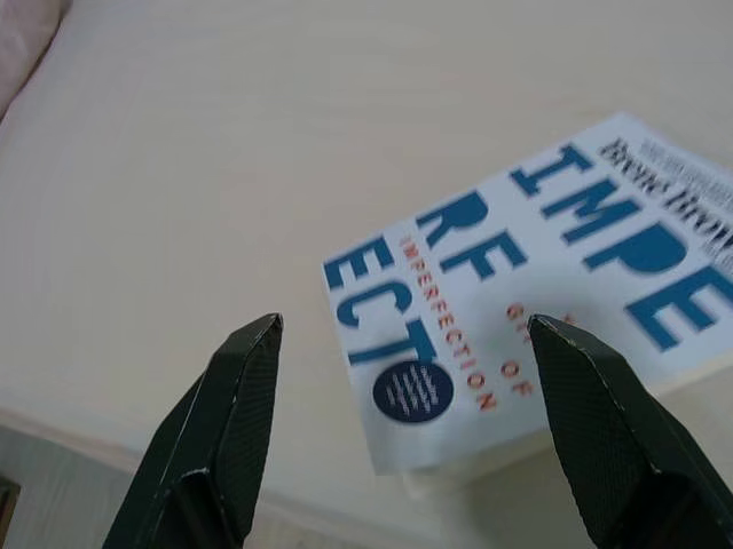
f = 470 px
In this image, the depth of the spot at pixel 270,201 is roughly 35 centimetres.
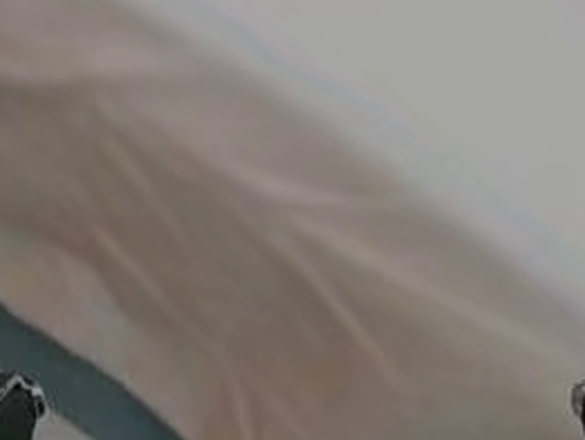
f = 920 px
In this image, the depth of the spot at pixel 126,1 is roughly 34 centimetres.
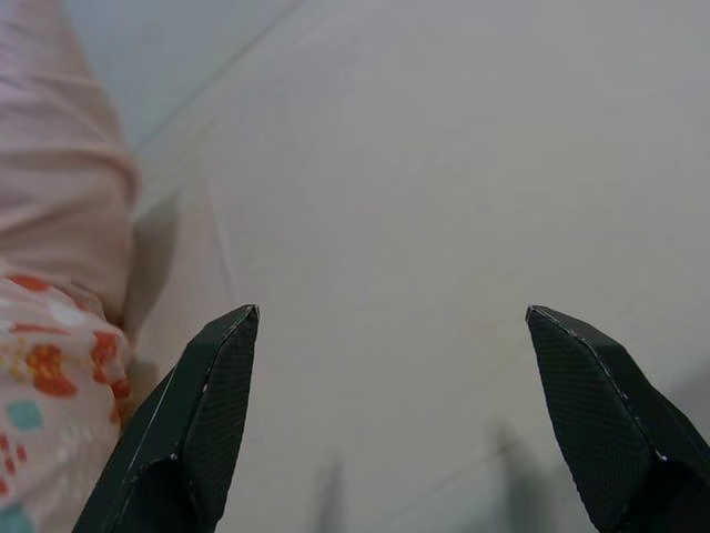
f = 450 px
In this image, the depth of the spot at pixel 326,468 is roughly 21 centimetres.
